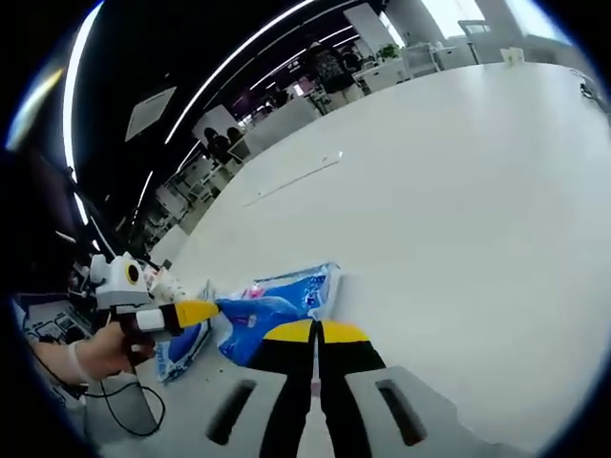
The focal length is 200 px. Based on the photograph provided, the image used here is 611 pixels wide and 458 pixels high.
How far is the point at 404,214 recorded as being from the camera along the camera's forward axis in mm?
184

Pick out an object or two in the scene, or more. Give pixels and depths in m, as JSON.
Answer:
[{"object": "packet", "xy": [277, 305], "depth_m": 0.159}]

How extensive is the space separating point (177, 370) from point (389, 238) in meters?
0.350

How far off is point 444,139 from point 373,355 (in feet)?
0.938

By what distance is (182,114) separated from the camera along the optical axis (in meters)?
3.130

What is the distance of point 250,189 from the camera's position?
0.598 metres

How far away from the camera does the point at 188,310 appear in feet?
0.520

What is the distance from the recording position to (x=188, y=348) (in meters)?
0.218

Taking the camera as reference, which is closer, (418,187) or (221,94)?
(418,187)

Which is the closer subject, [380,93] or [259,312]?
[259,312]

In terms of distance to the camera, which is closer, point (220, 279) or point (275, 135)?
point (220, 279)

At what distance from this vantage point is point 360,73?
2.081 metres

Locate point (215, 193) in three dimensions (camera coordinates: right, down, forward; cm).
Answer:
(-228.1, -90.2, 416.2)

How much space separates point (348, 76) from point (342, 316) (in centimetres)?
268.8

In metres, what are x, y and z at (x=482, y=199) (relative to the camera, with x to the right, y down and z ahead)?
(0.152, -0.030, 0.134)

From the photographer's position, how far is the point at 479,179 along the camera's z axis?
0.148 metres

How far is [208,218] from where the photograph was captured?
715mm

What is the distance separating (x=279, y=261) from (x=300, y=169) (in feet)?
0.880
